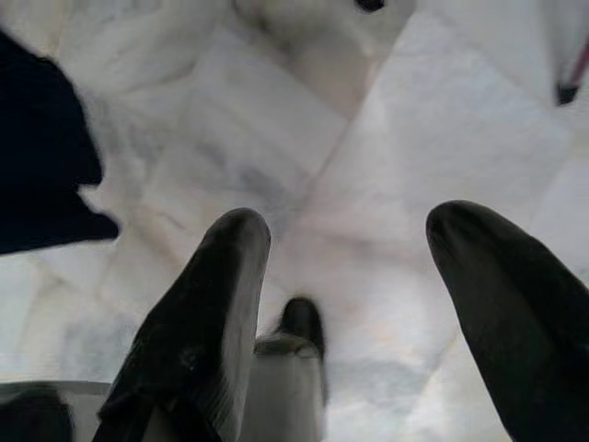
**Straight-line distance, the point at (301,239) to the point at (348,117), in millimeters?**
Around 208 mm.

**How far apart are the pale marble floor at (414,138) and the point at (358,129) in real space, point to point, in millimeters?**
Around 88 mm.

